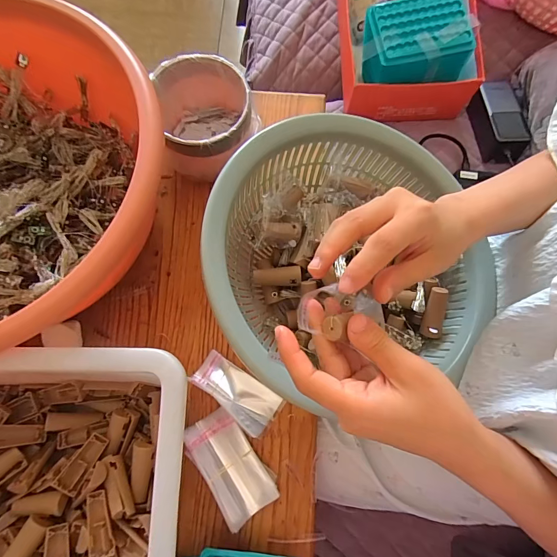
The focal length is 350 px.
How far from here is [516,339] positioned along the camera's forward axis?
265 mm

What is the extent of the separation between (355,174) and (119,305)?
312 millimetres

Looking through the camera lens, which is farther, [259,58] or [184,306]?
[259,58]

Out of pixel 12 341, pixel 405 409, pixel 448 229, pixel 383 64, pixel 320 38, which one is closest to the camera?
pixel 405 409

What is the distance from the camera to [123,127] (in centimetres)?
43.9

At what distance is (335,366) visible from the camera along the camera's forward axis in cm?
22.1

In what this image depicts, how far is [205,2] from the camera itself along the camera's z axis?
1.21m

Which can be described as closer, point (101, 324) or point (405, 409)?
point (405, 409)

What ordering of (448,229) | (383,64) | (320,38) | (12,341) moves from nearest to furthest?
(448,229) < (12,341) < (383,64) < (320,38)

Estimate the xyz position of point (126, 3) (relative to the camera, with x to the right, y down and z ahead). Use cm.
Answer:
(-52.9, -95.9, 127.1)

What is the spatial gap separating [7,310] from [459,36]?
63.0 cm

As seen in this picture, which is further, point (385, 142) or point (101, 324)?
point (101, 324)

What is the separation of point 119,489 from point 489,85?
2.350 feet

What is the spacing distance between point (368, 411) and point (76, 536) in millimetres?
282

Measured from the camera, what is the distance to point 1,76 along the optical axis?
40.4 centimetres

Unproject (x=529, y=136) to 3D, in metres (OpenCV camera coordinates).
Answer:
(0.368, -0.208, 0.505)

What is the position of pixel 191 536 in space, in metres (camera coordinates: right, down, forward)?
(-0.087, 0.261, 0.357)

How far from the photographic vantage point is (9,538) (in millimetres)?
304

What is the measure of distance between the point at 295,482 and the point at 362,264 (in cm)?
27.5

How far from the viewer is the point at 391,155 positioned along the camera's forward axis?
375 mm

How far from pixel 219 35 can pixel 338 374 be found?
4.452 feet

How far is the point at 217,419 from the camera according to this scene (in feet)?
1.24

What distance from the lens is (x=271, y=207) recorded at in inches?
13.97
